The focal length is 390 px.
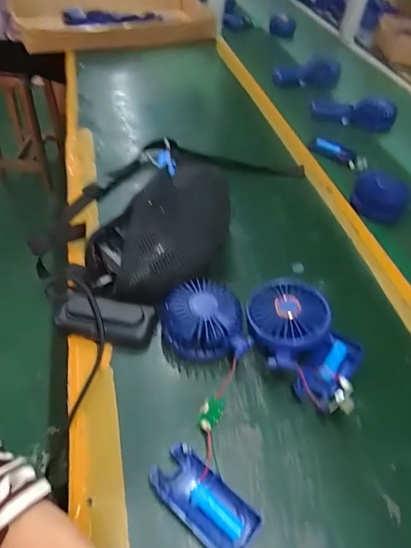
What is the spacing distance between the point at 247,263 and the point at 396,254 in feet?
0.917

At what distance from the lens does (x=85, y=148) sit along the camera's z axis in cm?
70.1

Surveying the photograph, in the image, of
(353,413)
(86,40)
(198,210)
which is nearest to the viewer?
(353,413)

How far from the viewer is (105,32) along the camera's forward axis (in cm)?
104.0

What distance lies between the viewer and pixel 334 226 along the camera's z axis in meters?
0.583

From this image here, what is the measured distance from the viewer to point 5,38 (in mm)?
1382

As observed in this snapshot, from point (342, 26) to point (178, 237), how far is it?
1.317 meters

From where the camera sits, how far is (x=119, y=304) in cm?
43.2

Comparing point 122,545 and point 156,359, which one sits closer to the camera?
point 122,545

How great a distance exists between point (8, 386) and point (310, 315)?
1339mm

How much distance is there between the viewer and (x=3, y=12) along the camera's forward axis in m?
1.250

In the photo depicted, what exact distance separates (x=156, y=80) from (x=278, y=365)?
32.23 inches

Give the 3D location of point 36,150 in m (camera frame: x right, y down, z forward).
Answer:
(-0.868, -0.634, 2.010)

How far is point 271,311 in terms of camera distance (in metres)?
0.421

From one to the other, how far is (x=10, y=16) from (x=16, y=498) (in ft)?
4.853

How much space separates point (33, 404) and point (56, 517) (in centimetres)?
127.2

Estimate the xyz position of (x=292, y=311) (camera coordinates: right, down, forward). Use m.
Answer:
(0.091, 0.039, 0.410)

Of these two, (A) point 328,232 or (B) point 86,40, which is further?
(B) point 86,40

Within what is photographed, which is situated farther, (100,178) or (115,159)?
(115,159)

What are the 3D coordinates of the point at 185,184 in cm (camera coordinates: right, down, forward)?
(-2.8, -12.5, 54.3)

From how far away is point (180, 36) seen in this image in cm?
112.7

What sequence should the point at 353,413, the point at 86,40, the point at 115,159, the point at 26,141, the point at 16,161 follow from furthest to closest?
the point at 26,141 → the point at 16,161 → the point at 86,40 → the point at 115,159 → the point at 353,413

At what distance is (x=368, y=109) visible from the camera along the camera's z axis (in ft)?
2.844
